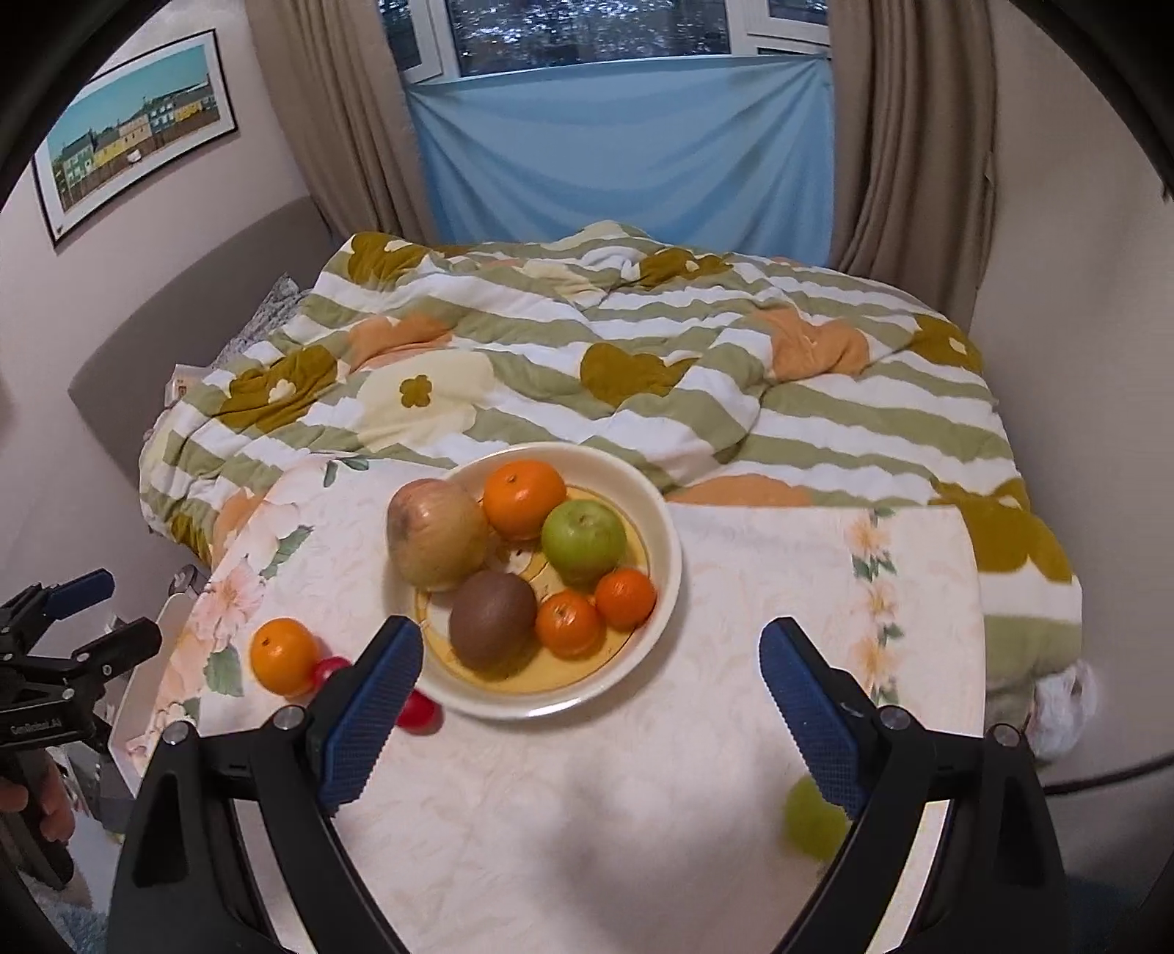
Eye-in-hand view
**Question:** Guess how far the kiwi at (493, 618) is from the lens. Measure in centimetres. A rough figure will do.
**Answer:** The depth is 24 cm.

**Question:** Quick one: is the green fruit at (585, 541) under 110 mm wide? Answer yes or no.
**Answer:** yes

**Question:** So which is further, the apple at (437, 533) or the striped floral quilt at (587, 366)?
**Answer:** The striped floral quilt is more distant.

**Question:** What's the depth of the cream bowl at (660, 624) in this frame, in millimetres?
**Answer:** The depth is 236 mm.

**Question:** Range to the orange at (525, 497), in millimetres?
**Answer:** Roughly 289 mm.

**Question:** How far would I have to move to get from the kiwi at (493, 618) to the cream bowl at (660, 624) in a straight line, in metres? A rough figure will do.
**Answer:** roughly 0.09 m

